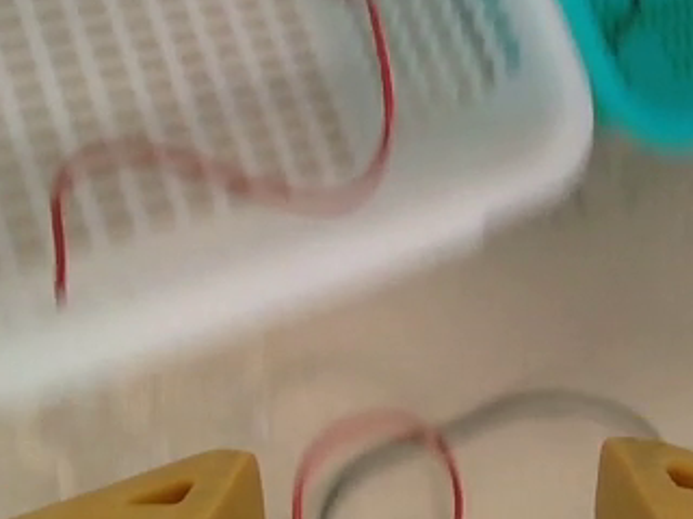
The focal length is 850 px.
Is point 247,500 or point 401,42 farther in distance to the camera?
point 401,42

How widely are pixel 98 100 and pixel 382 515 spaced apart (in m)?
0.19

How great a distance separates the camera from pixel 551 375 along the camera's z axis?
376 mm

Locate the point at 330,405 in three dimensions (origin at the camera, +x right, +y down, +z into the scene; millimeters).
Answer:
(-6, 57, 341)

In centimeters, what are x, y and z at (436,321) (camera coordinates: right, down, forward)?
(3.9, 2.6, 36.3)

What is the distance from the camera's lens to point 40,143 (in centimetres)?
31.8

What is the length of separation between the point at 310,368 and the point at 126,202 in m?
0.10

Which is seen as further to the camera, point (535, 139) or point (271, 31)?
point (271, 31)

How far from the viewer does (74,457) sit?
1.009ft

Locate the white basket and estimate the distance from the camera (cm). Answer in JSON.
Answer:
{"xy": [165, 308], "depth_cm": 22.2}

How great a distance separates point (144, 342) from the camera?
22.1cm

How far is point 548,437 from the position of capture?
369mm

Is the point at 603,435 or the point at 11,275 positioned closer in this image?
the point at 11,275

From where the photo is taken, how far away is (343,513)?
0.33 m

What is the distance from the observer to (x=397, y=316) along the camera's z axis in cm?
35.7

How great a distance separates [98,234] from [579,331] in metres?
0.21

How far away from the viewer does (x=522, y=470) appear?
0.36 metres

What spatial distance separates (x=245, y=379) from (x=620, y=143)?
222mm
